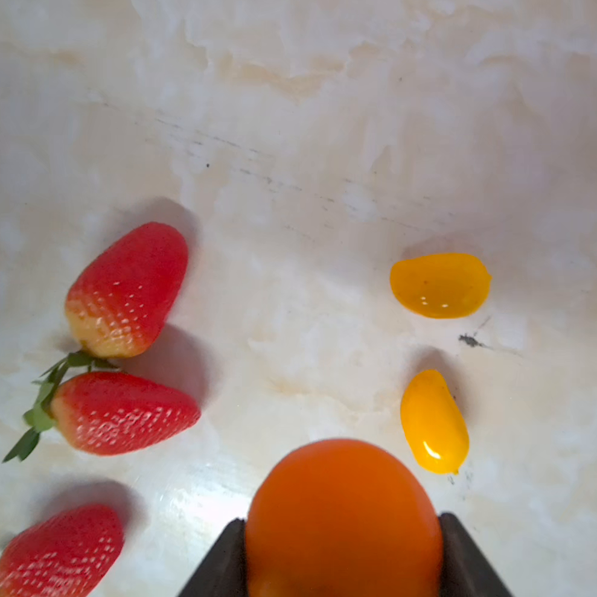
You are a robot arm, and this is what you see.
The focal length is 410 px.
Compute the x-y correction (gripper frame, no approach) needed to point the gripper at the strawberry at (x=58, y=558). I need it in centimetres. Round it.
13 cm to the left, 8 cm down.

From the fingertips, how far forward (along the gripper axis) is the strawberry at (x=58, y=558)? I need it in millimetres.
49 mm.

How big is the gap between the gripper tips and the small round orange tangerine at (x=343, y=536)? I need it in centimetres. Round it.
2 cm.

